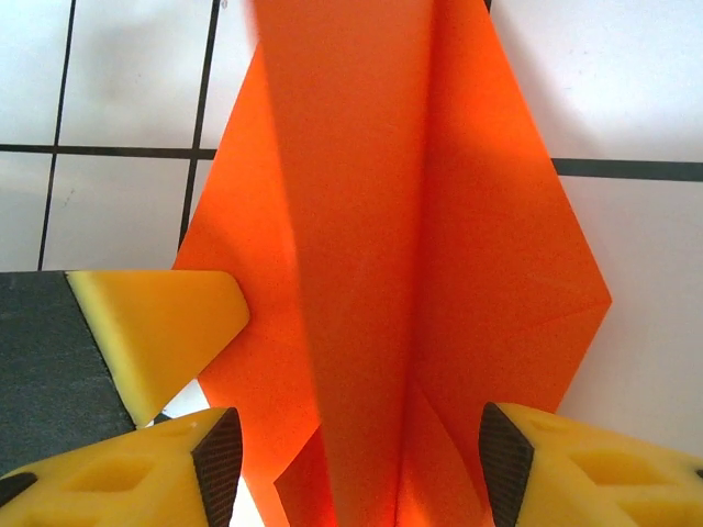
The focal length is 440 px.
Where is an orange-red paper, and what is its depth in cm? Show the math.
Position in the image: (443, 273)
Edge pixels: (177, 263), (594, 263)
Size in the image = 594 − 177 = 417 px
True size ≈ 11.0 cm
Distance = focal length × true size ÷ size in the image = 440 × 11.0 ÷ 417 = 11.6 cm
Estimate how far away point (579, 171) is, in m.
0.098
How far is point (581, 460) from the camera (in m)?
0.070
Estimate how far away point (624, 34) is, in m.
0.095
